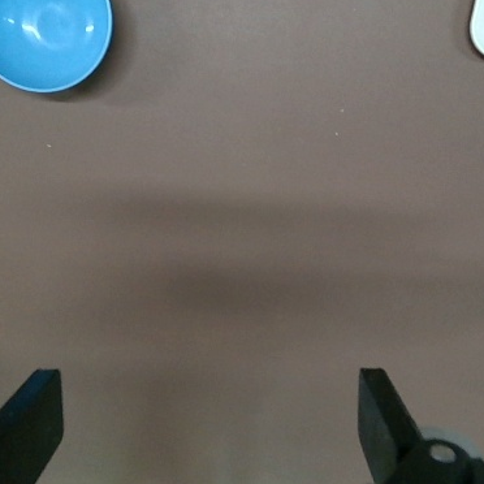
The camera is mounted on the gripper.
Prompt: Quick one: fingertip distance to the blue bowl located at (38, 11)?
Response: 447 mm

